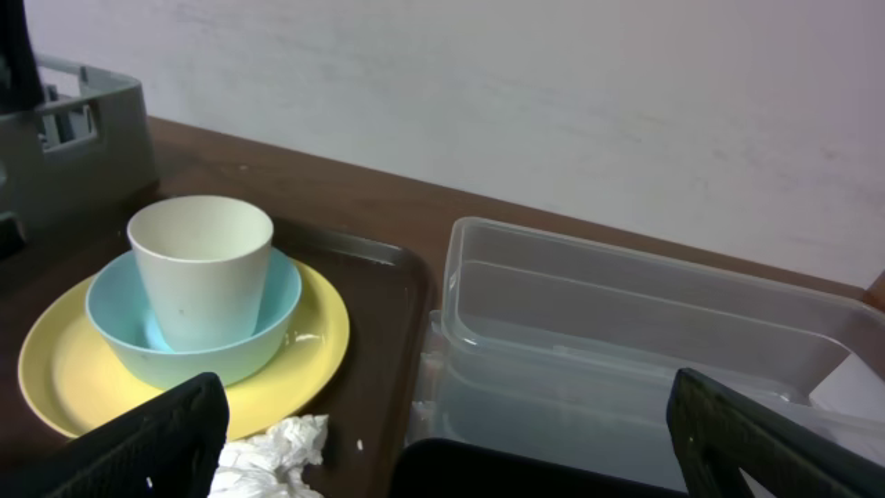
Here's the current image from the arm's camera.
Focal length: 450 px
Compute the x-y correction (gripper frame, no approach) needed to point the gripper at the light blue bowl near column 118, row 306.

left: 20.1 cm / down: 7.8 cm

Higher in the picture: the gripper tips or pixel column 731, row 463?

the gripper tips

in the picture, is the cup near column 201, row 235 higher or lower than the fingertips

higher

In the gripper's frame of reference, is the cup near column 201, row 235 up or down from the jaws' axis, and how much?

down: 4.3 cm

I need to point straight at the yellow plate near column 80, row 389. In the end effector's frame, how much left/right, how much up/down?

left: 20.3 cm / down: 10.6 cm

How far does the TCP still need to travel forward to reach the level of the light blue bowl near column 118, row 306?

16.4 cm

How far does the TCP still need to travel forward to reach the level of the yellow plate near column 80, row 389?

12.2 cm

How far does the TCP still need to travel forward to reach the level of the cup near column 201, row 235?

19.6 cm

